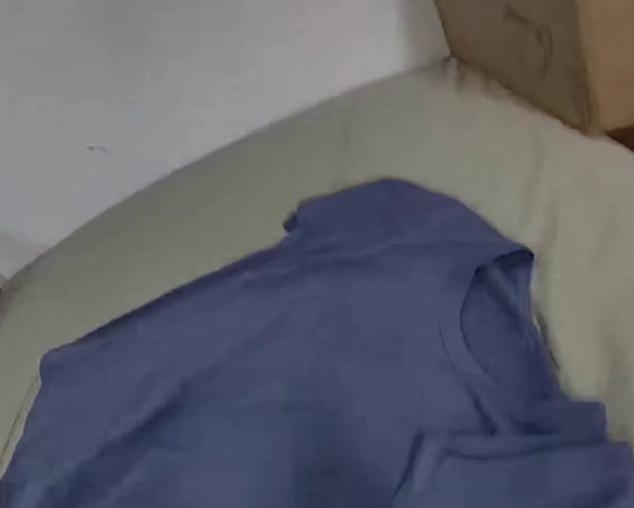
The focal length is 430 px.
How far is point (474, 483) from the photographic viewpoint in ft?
0.804

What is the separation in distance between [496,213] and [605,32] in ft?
0.989

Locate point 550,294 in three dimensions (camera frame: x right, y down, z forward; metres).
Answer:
(0.204, 0.028, 0.345)

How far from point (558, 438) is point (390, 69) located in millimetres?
981

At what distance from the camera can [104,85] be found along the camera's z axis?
38.23 inches

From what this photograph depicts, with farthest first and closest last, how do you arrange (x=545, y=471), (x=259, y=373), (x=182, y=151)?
(x=182, y=151), (x=259, y=373), (x=545, y=471)

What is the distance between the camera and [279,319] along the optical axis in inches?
17.83

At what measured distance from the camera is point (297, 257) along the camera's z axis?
524mm

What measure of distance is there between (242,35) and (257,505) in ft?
3.240

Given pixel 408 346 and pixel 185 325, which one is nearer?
pixel 408 346

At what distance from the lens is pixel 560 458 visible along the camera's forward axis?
0.234 meters

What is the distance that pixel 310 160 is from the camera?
77.0 cm

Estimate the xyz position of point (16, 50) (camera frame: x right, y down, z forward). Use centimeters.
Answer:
(-74.1, -56.2, 87.2)

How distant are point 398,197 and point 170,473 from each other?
400 millimetres

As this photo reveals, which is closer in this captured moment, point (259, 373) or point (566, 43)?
point (259, 373)

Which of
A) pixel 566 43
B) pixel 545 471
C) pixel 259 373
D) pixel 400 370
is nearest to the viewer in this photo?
pixel 545 471

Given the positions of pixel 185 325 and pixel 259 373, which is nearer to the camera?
pixel 259 373

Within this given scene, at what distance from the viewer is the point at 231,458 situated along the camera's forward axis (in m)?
0.334

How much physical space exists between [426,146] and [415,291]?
12.48 inches

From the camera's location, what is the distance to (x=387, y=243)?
1.573ft

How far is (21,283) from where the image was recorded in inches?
41.83

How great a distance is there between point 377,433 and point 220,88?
37.19 inches

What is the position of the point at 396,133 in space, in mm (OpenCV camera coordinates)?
(135, -209, 728)
